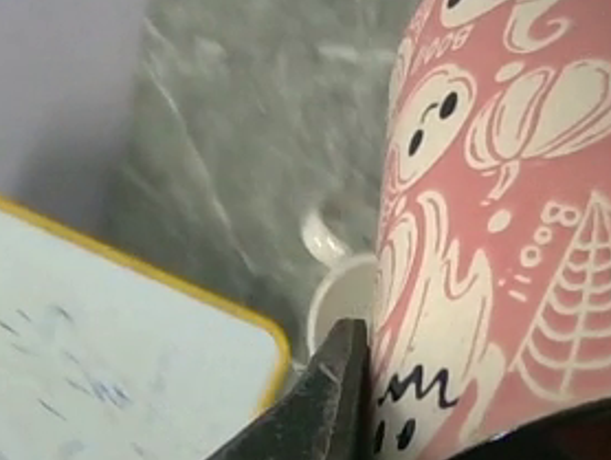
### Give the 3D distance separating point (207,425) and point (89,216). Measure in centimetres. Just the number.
20.5

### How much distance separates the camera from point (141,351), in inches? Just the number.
20.1

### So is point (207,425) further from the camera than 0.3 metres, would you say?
yep

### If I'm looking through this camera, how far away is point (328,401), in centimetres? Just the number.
10.9

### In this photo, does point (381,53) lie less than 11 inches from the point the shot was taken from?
nope

